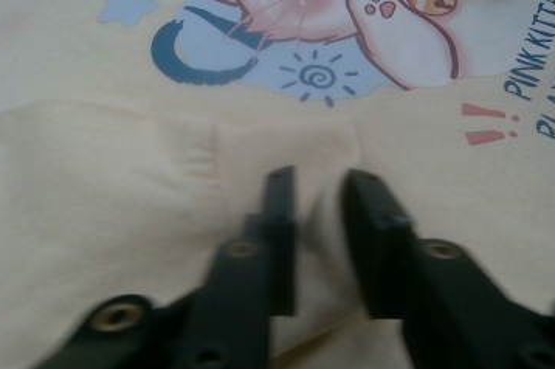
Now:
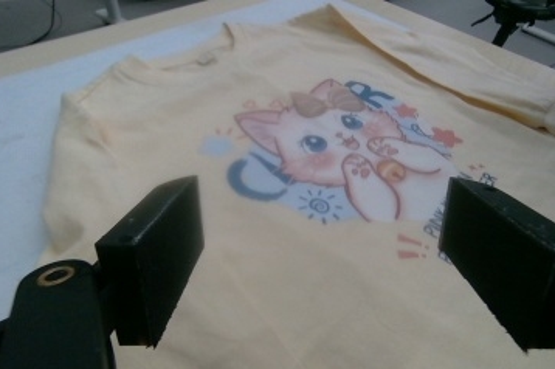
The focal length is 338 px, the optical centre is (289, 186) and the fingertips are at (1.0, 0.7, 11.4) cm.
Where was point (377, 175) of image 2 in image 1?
[410, 10]
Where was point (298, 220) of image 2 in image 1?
[283, 107]
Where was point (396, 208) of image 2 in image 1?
[450, 60]
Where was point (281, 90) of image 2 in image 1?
out of view
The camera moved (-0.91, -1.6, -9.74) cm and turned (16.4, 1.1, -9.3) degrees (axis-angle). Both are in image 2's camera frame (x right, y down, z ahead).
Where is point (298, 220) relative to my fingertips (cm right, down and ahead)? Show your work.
Same point in image 1: (283, 107)
Lens distortion: small
With the camera's turn undone = (283, 107) rotated by (-16.4, -1.1, 9.3) degrees = (281, 204)
Disparity in x = 281 - 298 = -17 px
Pixels from centre = 281 - 289 = -8 px
Depth = (focal length × move right - pixels from centre × move ahead) / disparity = (338 × (-0.91) - (-8) × (-9.74)) / (-17) = (-307.58 - 77.92) / (-17) = -385.5 / (-17) = 22.7 cm
Right of the camera = (x - centre x) × depth / focal length = (298 - 289) × 22.7 / 338 = 0.6 cm
Down from the camera = (y - centre y) × depth / focal length = (220 - 186) × 22.7 / 338 = 2.3 cm
Offset = (right, down, depth) - fingertips = (0.6, 2.3, 22.7) - (1.0, 0.7, 11.4) = (-0.4, 1.6, 11.3) cm
Between the fingers? no
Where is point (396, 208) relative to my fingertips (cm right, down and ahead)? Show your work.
Same point in image 1: (450, 60)
Lens distortion: small
With the camera's turn undone = (450, 60) rotated by (-16.4, -1.1, 9.3) degrees = (444, 187)
Disparity in x = 444 - 396 = 48 px
Pixels from centre = 444 - 289 = 155 px
Depth = (focal length × move right - pixels from centre × move ahead) / disparity = (338 × (-0.91) - 155 × (-9.74)) / 48 = (-307.58 - (-1509.7)) / 48 = 1202.12 / 48 = 25.0 cm
Right of the camera = (x - centre x) × depth / focal length = (396 - 289) × 25.0 / 338 = 7.9 cm
Down from the camera = (y - centre y) × depth / focal length = (208 - 186) × 25.0 / 338 = 1.6 cm
Offset = (right, down, depth) - fingertips = (7.9, 1.6, 25.0) - (1.0, 0.7, 11.4) = (6.9, 0.9, 13.6) cm
Between the fingers? no
